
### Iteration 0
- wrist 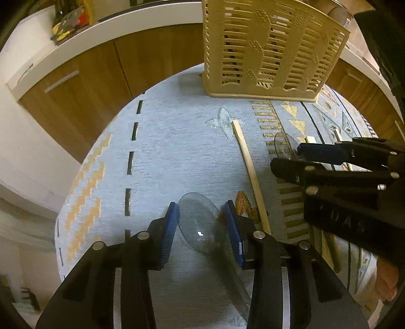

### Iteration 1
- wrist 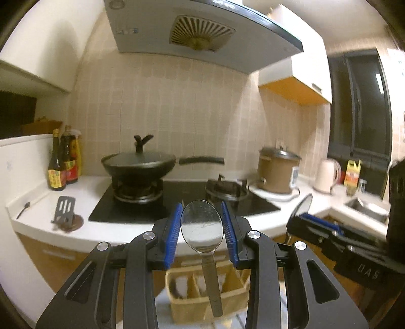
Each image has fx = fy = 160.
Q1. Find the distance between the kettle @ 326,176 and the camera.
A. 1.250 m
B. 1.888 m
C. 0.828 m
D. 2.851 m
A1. C.

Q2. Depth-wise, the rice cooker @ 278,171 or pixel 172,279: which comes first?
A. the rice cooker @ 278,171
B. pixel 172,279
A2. B.

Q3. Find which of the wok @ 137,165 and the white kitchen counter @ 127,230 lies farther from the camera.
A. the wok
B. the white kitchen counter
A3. A.

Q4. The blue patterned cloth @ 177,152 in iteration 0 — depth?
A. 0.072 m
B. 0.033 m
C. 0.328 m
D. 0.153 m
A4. D.

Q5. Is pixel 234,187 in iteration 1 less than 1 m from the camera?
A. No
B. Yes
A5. B.

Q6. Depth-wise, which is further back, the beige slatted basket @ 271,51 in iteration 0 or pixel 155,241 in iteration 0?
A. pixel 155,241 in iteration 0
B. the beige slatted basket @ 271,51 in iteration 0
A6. B.

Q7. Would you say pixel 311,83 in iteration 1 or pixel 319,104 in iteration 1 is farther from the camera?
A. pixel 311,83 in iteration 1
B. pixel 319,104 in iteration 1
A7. B.

